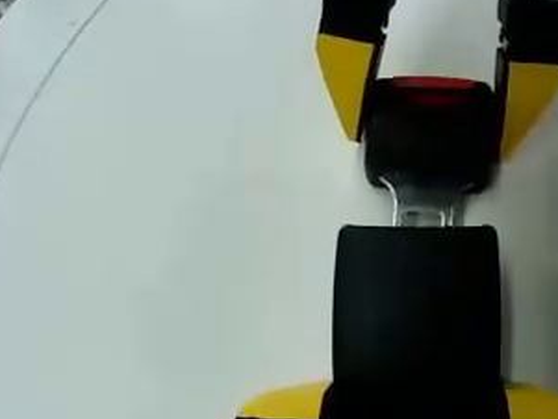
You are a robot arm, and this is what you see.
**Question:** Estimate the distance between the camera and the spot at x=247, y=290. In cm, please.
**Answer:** 15.9 cm

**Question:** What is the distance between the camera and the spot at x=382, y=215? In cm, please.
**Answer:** 15.2 cm

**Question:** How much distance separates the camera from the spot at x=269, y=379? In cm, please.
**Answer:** 14.1 cm

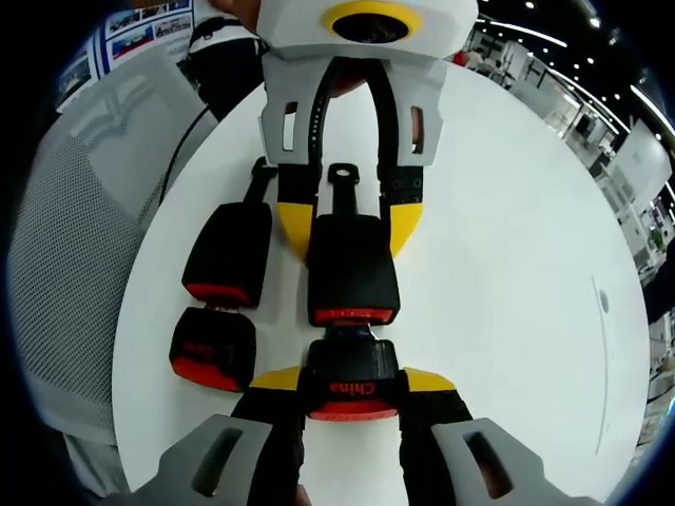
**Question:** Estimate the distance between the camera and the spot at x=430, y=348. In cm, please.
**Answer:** 14.1 cm

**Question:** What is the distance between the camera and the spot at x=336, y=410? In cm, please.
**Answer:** 9.7 cm

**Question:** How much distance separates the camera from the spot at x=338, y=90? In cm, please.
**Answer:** 11.2 cm

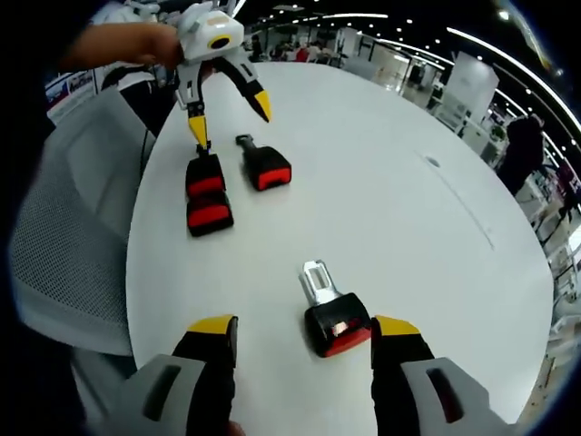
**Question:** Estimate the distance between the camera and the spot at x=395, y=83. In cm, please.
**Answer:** 319.2 cm

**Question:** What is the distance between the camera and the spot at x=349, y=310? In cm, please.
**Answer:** 14.5 cm

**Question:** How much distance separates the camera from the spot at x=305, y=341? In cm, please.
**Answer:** 15.1 cm

